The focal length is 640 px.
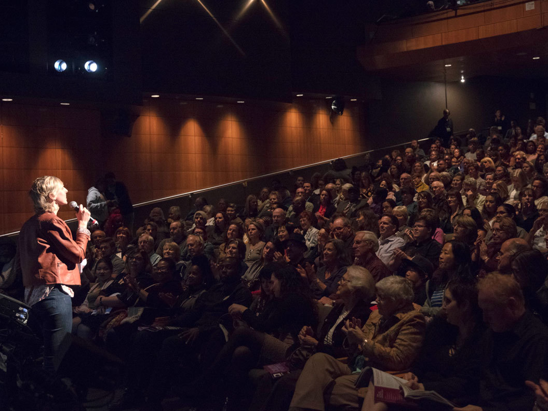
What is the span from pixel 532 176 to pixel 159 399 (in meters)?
4.38

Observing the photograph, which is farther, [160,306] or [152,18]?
[152,18]

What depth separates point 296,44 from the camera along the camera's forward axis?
11667 mm

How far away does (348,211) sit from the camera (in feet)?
23.2

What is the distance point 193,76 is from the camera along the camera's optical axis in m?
10.1

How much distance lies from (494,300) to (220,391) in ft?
6.43

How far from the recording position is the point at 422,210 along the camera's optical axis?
5.56 meters

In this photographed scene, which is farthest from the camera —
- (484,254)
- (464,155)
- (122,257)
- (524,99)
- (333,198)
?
(524,99)

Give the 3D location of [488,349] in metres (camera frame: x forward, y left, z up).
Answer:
(2.59, -0.87, -0.58)

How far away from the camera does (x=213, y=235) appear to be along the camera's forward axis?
6.97 metres

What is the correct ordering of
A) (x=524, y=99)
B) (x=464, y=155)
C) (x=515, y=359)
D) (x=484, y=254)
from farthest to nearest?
(x=524, y=99)
(x=464, y=155)
(x=484, y=254)
(x=515, y=359)

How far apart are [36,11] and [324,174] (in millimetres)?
4679

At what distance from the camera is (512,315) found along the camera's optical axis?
2.49 m

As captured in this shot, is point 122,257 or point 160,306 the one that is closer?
point 160,306

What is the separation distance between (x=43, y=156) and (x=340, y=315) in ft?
22.7

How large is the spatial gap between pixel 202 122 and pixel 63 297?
814cm

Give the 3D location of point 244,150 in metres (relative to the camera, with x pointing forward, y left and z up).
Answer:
(11.43, 0.53, 0.98)

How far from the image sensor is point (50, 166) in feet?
30.6

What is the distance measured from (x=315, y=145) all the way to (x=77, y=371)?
9.48 meters

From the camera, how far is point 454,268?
3628mm

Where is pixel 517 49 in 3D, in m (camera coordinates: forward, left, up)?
(10.87, -4.14, 2.66)

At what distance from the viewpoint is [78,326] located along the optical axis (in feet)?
16.1
